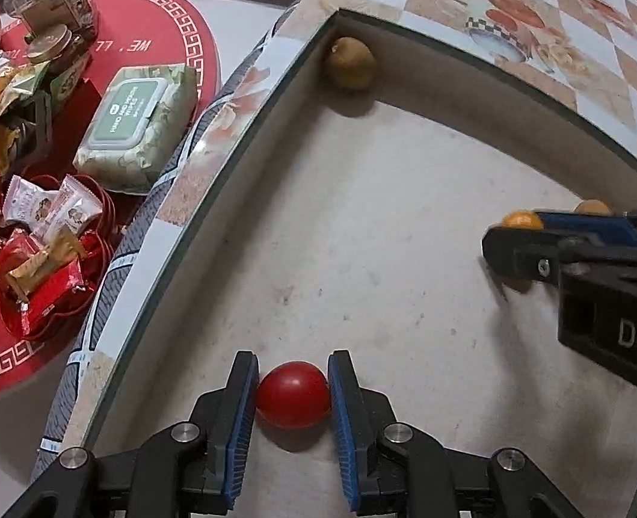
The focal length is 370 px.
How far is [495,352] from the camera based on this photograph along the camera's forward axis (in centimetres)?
13.4

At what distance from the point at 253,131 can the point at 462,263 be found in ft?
0.317

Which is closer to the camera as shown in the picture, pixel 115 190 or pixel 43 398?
pixel 115 190

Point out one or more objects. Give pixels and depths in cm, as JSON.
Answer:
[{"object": "grey tray", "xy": [411, 247], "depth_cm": 14.6}, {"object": "red mat", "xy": [164, 37], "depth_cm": 44.0}, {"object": "wet-wipe pack", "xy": [137, 127], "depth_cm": 31.5}, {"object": "red tomato", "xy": [293, 396], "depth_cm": 10.5}]

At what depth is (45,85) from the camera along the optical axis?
0.312m

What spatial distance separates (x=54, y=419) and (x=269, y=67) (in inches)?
7.98

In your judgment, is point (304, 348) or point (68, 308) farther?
point (68, 308)

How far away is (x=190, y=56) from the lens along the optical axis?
427 millimetres

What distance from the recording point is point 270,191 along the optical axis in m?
0.151

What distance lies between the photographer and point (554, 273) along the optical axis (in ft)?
0.319

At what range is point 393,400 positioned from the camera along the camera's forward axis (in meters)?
0.126

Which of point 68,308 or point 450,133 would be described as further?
point 68,308

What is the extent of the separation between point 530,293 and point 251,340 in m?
0.118

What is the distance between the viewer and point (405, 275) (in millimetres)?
142

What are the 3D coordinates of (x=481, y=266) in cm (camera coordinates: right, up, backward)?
(6.8, -0.3, -14.5)

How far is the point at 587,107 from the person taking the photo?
0.190 metres

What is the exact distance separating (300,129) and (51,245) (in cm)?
27.6

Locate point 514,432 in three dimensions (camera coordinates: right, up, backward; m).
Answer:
(0.080, -0.069, -0.123)
